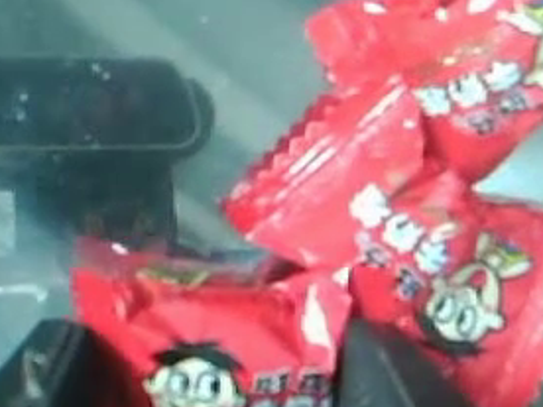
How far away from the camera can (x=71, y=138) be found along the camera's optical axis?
12.8cm

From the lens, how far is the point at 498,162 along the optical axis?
0.126 metres

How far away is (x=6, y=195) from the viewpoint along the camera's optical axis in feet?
0.416

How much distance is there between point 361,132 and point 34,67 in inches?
1.72

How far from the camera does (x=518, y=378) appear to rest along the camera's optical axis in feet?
0.388

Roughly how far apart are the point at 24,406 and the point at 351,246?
1.75 inches

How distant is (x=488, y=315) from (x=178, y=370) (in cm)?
3.8

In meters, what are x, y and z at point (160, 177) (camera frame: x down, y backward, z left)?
(-0.003, -0.130, 0.015)

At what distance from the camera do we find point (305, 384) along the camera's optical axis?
0.373 ft

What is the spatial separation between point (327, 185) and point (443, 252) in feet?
0.052

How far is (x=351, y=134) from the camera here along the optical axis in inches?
4.75

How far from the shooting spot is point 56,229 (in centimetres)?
12.8

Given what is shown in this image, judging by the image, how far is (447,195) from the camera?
11.9 centimetres

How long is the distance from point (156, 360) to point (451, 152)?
0.147 feet

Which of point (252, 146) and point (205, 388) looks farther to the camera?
point (252, 146)

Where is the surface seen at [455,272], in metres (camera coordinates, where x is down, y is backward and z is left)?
(0.008, -0.119, -0.022)

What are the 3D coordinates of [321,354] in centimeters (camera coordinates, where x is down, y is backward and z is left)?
(1.7, -11.4, -0.6)

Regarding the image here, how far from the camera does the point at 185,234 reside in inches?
5.17

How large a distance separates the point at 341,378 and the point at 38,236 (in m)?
0.044
